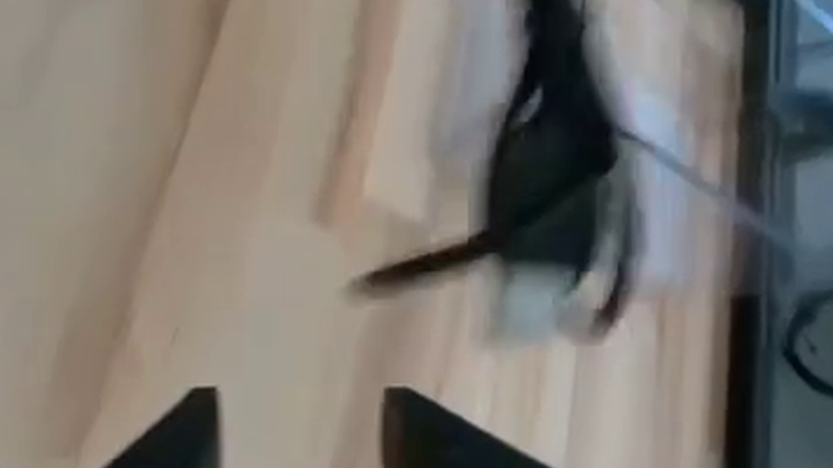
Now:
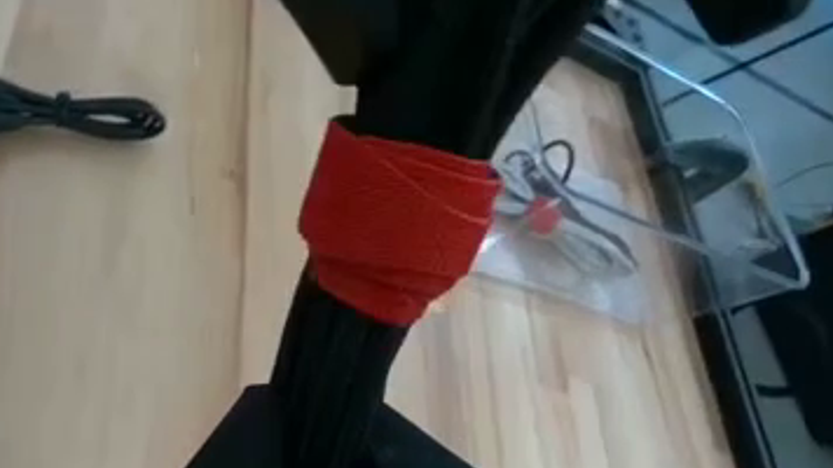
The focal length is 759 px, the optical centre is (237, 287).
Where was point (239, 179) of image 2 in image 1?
[215, 15]
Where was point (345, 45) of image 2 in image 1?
moved
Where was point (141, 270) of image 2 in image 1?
[59, 97]
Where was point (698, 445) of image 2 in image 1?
[687, 436]
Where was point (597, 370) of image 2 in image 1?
[594, 329]
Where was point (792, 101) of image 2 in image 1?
out of view
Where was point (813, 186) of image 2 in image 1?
out of view
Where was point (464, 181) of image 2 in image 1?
moved
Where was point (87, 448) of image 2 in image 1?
out of view
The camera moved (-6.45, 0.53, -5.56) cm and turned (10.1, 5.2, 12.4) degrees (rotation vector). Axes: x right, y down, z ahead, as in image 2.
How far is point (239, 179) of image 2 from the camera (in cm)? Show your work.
In image 1: (215, 15)
Lens distortion: small
With the camera's turn undone = (215, 15) rotated by (-10.1, -5.2, -12.4) degrees = (107, 173)
Disparity in x = 107 - 239 = -132 px
Pixels from centre = 107 - 237 = -130 px
Depth = (focal length * move right - pixels from centre * move ahead) / disparity = (759 * (-6.45) - (-130) * (-5.56)) / (-132) = (-4895.55 - 722.8) / (-132) = -5618.35 / (-132) = 42.6 cm
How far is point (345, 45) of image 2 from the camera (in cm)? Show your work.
In image 1: it moved, so can't triangulate
Depth ~ 8.2 cm
